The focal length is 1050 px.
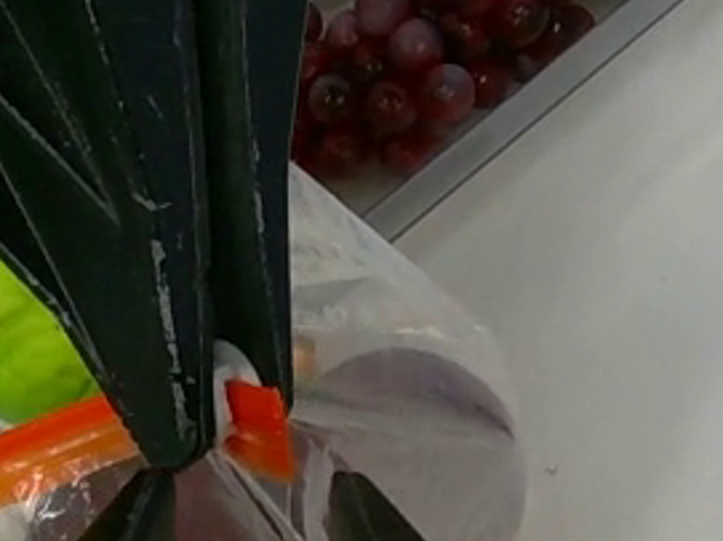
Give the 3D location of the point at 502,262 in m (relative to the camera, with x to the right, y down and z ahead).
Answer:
(0.057, -0.003, 0.439)

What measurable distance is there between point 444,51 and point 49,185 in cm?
26.4

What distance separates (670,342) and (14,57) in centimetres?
34.4

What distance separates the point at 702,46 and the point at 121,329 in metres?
0.391

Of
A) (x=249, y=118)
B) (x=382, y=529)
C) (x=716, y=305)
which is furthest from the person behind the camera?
(x=716, y=305)

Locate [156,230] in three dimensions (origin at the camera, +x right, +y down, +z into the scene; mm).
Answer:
(-26, -5, 132)

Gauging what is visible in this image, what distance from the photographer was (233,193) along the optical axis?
0.461 feet

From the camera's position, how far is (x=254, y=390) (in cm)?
14.6

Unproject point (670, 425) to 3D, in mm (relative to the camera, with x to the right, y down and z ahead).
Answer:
(122, 62, 425)

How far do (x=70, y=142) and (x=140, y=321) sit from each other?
2.6cm

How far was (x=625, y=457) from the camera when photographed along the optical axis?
41.9 cm

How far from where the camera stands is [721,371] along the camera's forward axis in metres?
0.433

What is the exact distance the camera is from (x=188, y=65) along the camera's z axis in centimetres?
12.9

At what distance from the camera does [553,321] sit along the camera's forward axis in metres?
0.433

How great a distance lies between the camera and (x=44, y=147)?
14.3cm

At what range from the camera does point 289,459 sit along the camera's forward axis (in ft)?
0.484

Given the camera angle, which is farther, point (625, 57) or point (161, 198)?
point (625, 57)

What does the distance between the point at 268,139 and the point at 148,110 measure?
0.76 inches

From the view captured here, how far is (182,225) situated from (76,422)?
46mm

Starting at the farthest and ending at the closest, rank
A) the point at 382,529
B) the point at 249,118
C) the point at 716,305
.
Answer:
the point at 716,305 > the point at 249,118 > the point at 382,529

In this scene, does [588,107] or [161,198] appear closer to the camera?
[161,198]

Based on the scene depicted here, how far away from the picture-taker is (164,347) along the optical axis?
139mm
